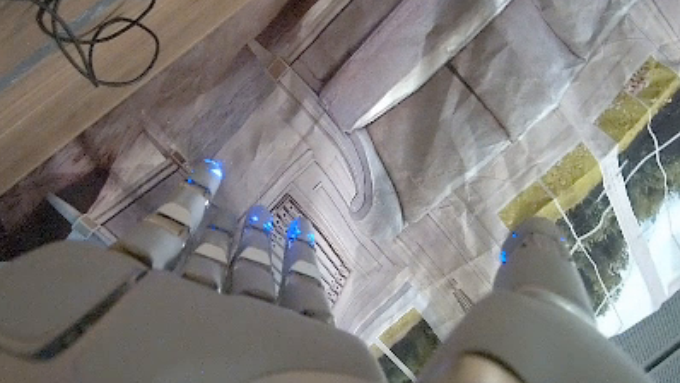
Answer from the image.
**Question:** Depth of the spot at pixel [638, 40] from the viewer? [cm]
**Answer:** Somewhere near 66.1 centimeters.

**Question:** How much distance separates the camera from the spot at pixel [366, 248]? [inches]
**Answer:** Around 24.8 inches.

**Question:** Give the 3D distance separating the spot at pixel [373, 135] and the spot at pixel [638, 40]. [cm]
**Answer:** I'd say 43.5 centimeters.

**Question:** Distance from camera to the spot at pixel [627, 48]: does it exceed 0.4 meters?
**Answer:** Yes.

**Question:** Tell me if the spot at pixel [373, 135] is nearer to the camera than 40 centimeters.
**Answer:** No.

